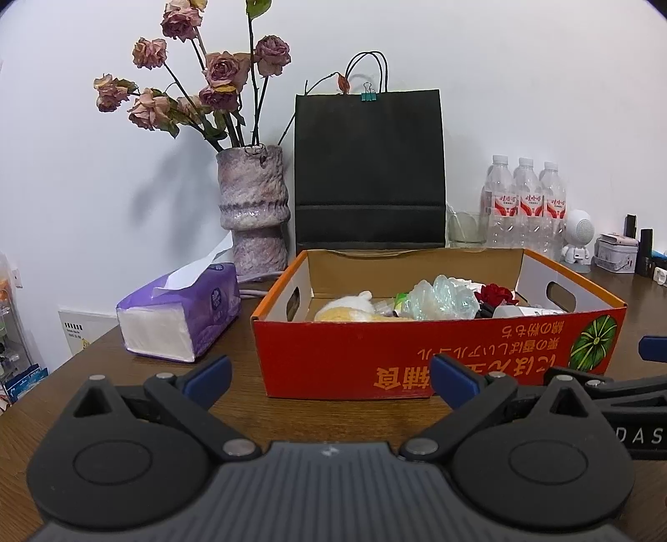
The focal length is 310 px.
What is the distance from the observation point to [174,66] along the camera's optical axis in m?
0.569

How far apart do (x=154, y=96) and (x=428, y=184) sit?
1.581ft

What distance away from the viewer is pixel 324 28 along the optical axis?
0.513 metres

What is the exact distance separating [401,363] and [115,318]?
0.935m

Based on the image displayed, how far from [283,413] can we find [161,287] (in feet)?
0.647

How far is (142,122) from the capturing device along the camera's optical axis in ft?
1.254

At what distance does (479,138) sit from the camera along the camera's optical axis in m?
0.550

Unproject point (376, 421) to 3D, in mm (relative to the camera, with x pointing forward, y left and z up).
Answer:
(209, -32, -103)

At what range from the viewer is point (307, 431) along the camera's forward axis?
0.204m

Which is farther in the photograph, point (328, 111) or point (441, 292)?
point (328, 111)

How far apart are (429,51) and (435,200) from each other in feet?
1.148

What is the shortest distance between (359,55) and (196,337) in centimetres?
60.5

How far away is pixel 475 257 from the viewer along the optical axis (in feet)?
1.350

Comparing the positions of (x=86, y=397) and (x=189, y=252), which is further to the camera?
(x=189, y=252)

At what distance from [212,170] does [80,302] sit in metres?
0.707

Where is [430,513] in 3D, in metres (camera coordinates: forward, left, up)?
(0.039, -0.016, -0.039)

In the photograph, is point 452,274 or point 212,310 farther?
point 452,274

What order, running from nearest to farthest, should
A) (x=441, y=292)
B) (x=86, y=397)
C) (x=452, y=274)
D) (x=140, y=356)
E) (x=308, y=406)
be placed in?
(x=86, y=397) → (x=308, y=406) → (x=441, y=292) → (x=140, y=356) → (x=452, y=274)

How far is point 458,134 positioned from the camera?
554mm

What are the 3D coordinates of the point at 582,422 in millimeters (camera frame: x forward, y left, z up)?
(53, -63, -36)

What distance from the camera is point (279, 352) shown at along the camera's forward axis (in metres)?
0.222

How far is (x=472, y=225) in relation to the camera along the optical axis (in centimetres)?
57.9

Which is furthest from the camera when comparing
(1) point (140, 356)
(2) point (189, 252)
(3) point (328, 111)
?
(2) point (189, 252)
